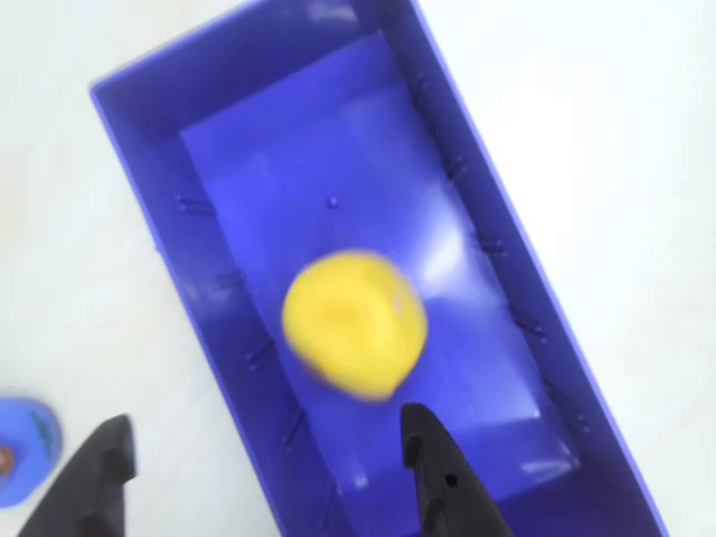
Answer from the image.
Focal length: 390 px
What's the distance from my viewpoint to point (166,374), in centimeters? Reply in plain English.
From the lens, point (166,374) is about 24.3 centimeters away.

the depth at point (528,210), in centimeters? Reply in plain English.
The distance from the camera to point (528,210) comes out to 23.4 centimeters.

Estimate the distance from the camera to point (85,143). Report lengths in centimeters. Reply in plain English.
Point (85,143) appears at a camera distance of 26.6 centimeters.

